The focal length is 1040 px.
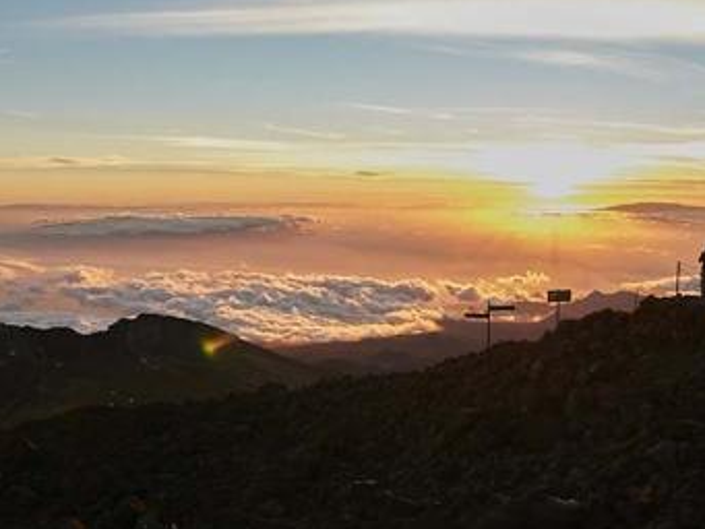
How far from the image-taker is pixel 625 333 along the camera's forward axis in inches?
1010

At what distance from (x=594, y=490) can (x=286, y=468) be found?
33.1ft

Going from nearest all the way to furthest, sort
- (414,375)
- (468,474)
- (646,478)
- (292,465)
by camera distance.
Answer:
1. (646,478)
2. (468,474)
3. (292,465)
4. (414,375)

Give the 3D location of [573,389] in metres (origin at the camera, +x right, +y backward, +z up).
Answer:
(4.81, -22.38, -2.72)

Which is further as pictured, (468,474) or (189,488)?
(189,488)

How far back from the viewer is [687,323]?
24.7m

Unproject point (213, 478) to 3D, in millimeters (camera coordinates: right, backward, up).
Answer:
(-3345, -25324, -5183)

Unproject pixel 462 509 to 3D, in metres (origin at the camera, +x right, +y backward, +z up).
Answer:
(1.84, -17.35, -4.11)

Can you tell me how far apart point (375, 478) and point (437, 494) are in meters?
2.80

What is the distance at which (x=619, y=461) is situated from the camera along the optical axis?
1677 centimetres

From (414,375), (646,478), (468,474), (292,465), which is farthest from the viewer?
(414,375)

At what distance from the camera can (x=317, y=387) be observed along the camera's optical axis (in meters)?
33.0

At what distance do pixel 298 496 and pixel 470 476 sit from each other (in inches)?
155

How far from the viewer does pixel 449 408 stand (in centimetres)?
2527

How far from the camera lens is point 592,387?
73.0 feet

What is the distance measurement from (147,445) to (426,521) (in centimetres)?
1448

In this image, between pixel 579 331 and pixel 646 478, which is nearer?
pixel 646 478

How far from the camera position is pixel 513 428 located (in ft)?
71.1

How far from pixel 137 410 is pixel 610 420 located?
698 inches

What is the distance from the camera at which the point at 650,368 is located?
22.6 metres

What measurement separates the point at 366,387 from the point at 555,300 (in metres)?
6.42

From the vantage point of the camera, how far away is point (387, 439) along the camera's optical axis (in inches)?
981

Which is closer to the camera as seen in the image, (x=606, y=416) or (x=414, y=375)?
(x=606, y=416)
